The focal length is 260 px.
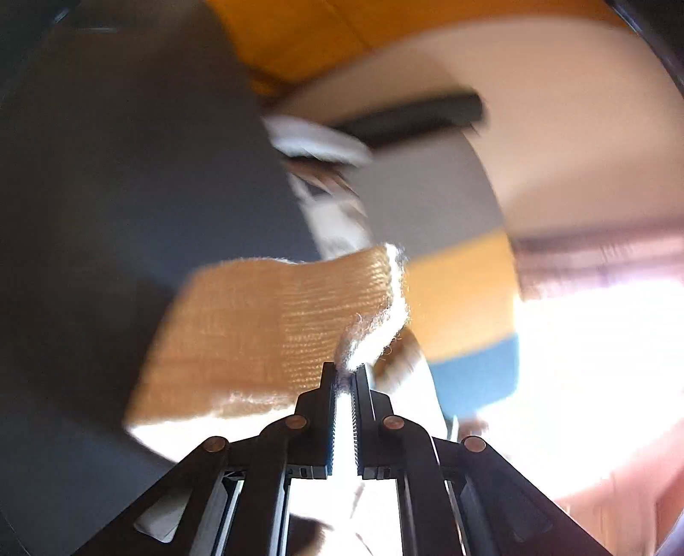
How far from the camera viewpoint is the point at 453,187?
2.351 ft

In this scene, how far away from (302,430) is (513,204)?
1108 mm

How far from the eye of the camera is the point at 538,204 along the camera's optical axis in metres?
0.785

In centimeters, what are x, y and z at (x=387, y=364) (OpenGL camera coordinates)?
(15.1, -21.1, -83.8)

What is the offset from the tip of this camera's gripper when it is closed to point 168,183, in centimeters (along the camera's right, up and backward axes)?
(-14.0, 13.0, -3.5)

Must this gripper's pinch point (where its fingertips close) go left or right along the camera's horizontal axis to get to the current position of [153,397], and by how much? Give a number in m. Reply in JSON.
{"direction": "left", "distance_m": 0.114}

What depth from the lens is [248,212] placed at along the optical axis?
245mm

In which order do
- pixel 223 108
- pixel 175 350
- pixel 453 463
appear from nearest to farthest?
pixel 453 463 < pixel 175 350 < pixel 223 108

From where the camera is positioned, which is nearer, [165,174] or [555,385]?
[165,174]

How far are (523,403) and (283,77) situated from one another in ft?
6.673

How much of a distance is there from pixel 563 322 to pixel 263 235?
142.4 cm

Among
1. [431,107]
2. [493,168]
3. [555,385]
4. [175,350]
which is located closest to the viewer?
[175,350]

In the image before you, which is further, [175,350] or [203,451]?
[175,350]

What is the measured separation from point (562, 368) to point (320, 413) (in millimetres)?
1639

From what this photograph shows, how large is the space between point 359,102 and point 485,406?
1407 mm

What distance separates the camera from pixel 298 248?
1.002 feet

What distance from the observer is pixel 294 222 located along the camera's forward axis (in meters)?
0.308

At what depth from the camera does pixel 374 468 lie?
6.5cm

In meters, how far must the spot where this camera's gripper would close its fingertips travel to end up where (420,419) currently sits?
0.783

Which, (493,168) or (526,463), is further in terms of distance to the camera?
(526,463)

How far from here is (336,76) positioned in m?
0.853

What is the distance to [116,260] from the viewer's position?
0.124m

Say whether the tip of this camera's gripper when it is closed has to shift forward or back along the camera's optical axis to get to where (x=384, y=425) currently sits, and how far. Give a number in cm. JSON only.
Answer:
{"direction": "back", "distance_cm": 5.5}

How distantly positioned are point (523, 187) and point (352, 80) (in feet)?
2.735

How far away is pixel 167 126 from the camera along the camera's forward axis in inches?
6.37

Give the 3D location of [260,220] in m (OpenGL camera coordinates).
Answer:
(-0.084, 0.082, -0.258)

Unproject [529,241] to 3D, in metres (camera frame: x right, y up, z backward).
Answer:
(0.769, 0.239, -0.858)
